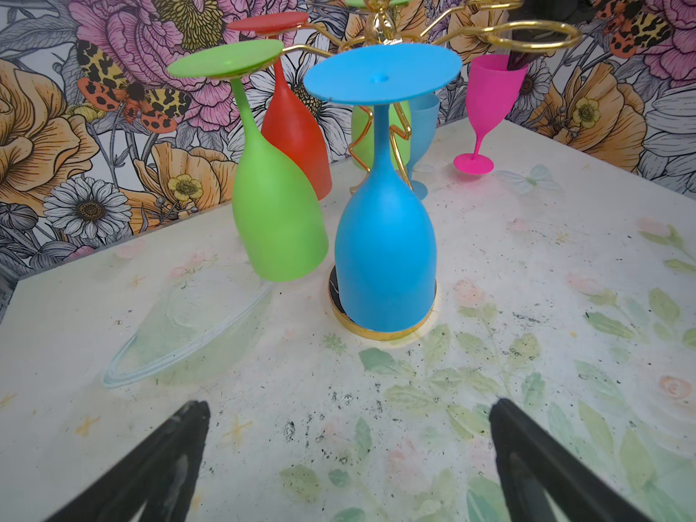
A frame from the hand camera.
[request] Taking depth into account, what's the distance between pixel column 576, row 120 and pixel column 509, row 284? Roughly is fine.
[reply] approx 53 cm
[request] In this photo, does pixel column 493, row 270 lie less than 80 cm from the point the shot was taken from? Return a boolean.
[reply] True
[request] Tell me the distance between the camera and pixel column 299, row 301. Roughly is fine.
[reply] Pixel column 299, row 301 sits about 44 cm away.
[request] Please identify which of pixel column 161, row 257 and pixel column 351, row 214 is nearest the camera.
[reply] Pixel column 351, row 214 is nearer.
[request] What's nearer the camera in this picture, pixel column 576, row 120 or pixel column 180, row 142?
[reply] I'd say pixel column 180, row 142.
[request] Distance of pixel column 509, row 284 from the lens? Roughly is fine.
[reply] I'd estimate 42 cm.
